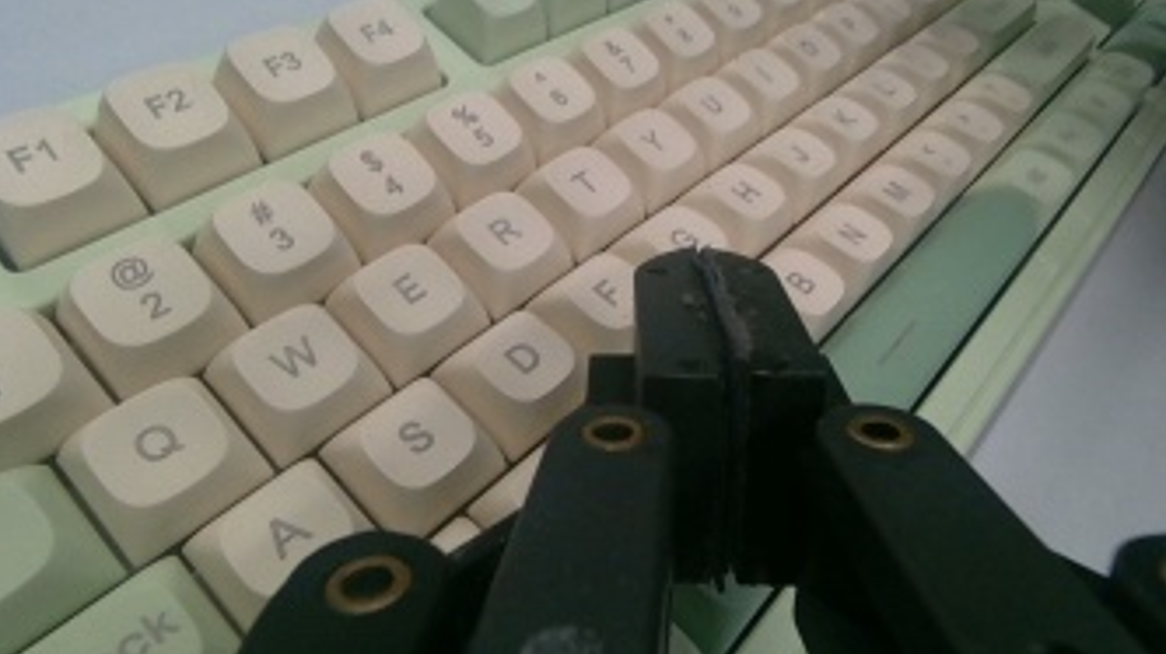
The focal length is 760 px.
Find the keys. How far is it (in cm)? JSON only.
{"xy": [404, 306], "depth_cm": 11.0}
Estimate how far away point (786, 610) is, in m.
0.094
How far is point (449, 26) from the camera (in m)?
0.151
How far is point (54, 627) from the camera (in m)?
0.082
